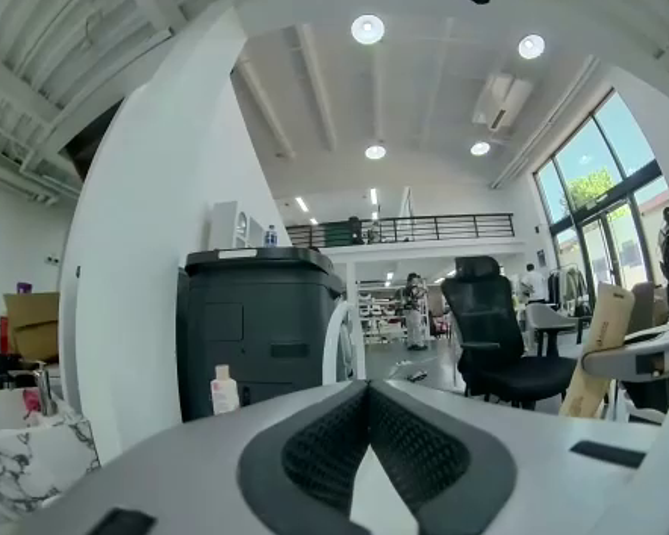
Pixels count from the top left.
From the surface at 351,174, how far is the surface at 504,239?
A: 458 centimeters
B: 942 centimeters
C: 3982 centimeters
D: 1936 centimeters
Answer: A
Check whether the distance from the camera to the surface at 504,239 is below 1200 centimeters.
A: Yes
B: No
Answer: A
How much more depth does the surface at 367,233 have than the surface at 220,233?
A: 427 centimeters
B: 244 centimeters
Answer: A
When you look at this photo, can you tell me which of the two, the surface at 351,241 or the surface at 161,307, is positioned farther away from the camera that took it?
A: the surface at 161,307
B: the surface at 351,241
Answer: B
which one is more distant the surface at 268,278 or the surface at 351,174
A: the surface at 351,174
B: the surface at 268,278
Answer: A
